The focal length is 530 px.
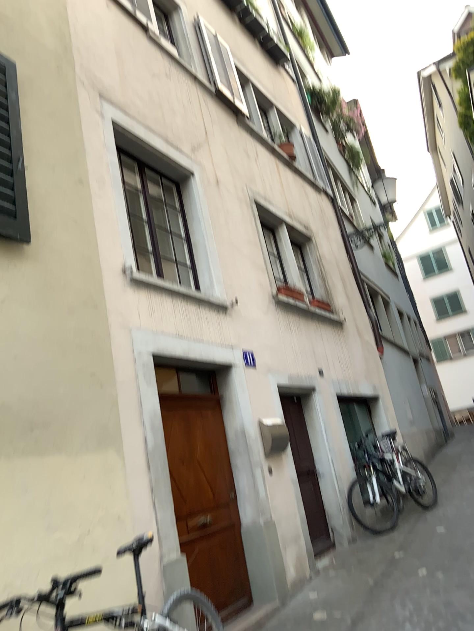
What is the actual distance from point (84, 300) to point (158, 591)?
1838mm

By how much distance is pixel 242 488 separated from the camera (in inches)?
177

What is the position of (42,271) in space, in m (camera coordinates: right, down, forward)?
(-1.17, -0.25, 3.14)

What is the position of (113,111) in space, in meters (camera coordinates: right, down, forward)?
(-1.07, -1.74, 4.53)

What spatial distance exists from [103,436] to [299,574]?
2553 mm

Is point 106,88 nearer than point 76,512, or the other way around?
point 76,512

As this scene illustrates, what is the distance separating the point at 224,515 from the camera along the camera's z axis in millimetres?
4328

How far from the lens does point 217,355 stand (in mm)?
4582

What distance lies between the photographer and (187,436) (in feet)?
13.8

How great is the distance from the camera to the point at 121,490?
10.4 feet

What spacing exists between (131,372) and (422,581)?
282cm

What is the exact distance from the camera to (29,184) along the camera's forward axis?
3.29 metres

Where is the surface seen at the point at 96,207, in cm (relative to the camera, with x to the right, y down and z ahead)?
(-102, -77, 381)

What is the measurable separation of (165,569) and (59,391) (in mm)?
1278

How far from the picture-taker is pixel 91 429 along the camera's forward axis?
3113 millimetres

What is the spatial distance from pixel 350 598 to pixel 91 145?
4024 millimetres

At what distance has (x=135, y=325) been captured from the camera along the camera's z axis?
148 inches

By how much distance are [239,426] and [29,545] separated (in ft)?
7.67

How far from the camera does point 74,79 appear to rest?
398cm

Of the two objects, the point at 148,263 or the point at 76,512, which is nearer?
the point at 76,512
